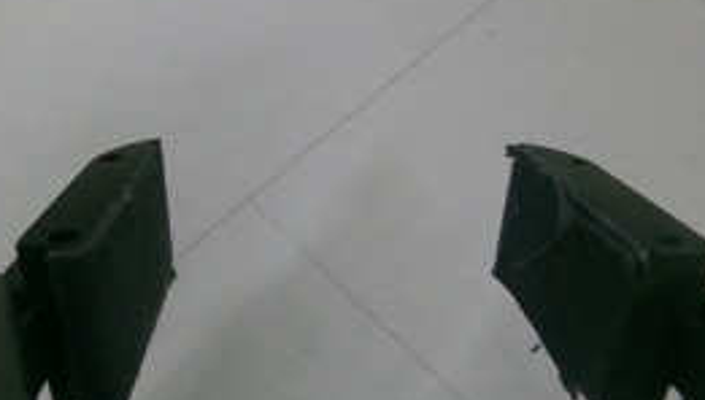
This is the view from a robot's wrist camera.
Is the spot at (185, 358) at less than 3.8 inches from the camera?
nope
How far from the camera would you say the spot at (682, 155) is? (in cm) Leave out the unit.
17.5
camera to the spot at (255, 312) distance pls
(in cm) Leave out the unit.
14.1
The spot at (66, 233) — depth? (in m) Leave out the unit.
0.077
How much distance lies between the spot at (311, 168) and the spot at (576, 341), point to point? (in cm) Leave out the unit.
8.9
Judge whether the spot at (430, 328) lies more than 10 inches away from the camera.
nope
